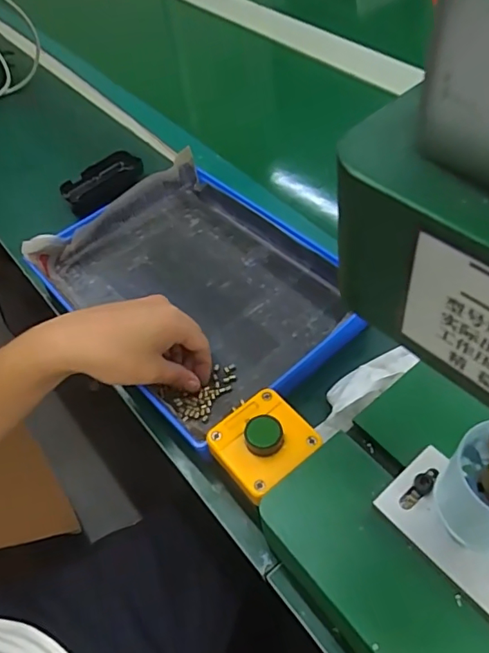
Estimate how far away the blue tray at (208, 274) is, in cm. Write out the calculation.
Edges: (118, 198), (295, 387)
Actual size ≈ 27.2 cm
Size in pixels = √((295 - 118)² + (387 - 198)²) = 259 px
Focal length ≈ 520 px
Depth = focal length × actual size / size in pixels = 520 × 27.2 / 259 = 54.6 cm
